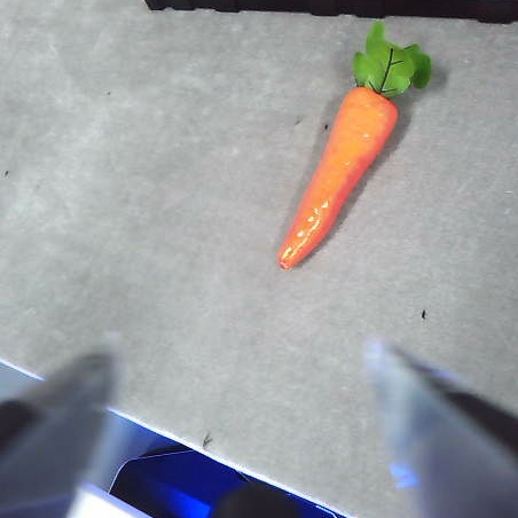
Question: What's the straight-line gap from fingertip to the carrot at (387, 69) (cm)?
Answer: 28.5

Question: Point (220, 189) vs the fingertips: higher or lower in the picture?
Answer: higher

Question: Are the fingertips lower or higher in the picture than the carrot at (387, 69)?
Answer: lower

